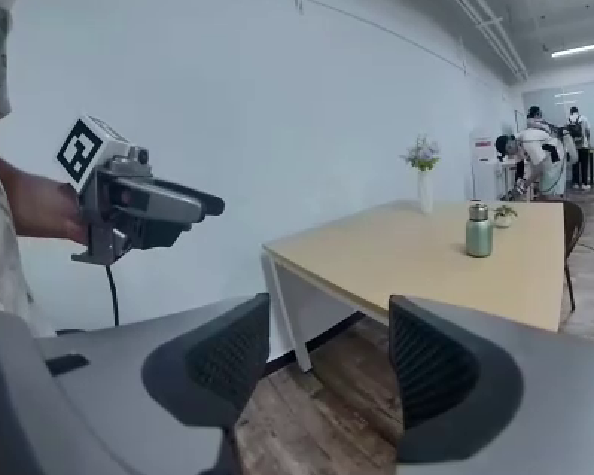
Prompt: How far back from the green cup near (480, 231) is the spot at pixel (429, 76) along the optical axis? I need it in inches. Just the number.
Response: 45.7

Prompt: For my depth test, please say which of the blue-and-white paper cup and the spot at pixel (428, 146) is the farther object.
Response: not in view

